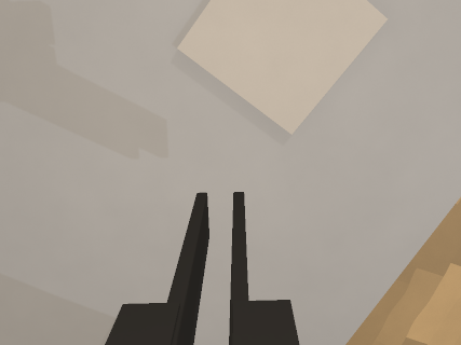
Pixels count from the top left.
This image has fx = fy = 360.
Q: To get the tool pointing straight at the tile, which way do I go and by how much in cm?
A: The in-plane displacement between the gripper axis and the tile amounts to 3.2 centimetres to the right and 8.8 centimetres up.
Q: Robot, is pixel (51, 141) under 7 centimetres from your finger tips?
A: no
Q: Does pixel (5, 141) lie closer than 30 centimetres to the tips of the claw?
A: yes
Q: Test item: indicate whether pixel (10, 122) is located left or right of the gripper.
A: Compared with the jaws, pixel (10, 122) is off to the left.
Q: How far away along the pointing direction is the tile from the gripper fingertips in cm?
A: To be level with the tile, the gripper must still advance 4.6 centimetres.
